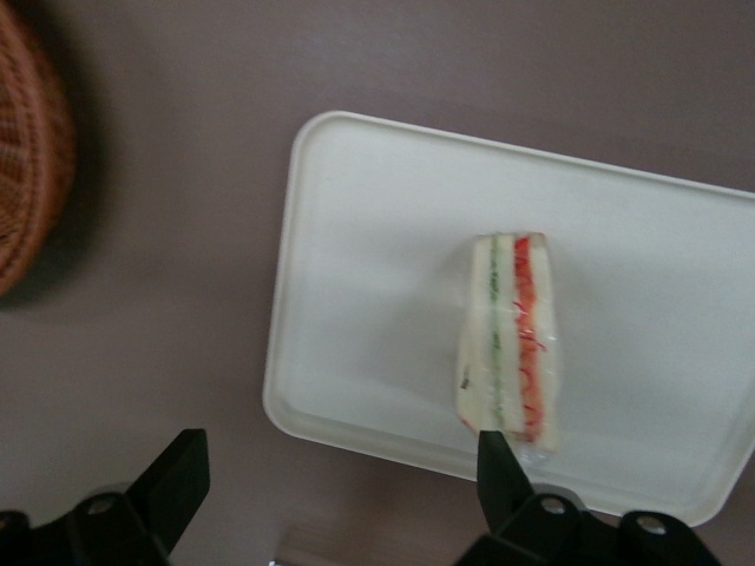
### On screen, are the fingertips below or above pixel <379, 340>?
below

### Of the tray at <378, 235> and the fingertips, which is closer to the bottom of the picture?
the fingertips

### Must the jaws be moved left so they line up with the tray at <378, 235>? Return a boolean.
false

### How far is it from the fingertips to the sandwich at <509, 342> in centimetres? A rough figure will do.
approximately 15cm

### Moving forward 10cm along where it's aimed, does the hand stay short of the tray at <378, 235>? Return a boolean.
true

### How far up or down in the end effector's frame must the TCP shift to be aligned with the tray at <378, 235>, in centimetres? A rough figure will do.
6cm up

